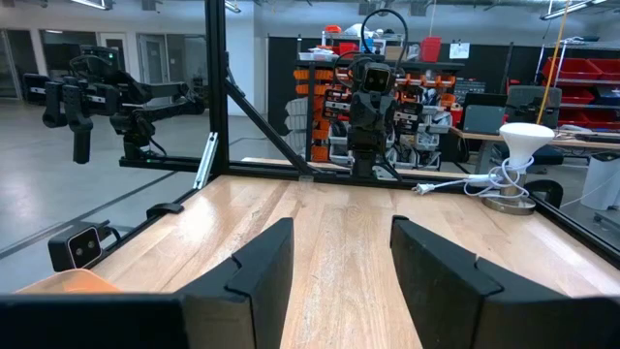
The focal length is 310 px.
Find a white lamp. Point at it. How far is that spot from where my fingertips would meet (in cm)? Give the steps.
Where the fingertips would meet: pixel (341, 230), depth ≈ 10.9 cm
White lamp: pixel (526, 136), depth ≈ 59.8 cm
Ahead = object depth - fingertip depth = 59.8 - 10.9 = 48.9 cm
Right of the fingertips ≈ 40.5 cm
Down from the fingertips ≈ -9.8 cm
Total distance = √(ahead² + right² + down²) = √(48.9² + 40.5² + (-9.8)²) = 64.2 cm
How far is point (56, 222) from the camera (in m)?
2.176
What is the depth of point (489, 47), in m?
4.096
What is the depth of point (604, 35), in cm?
382.4
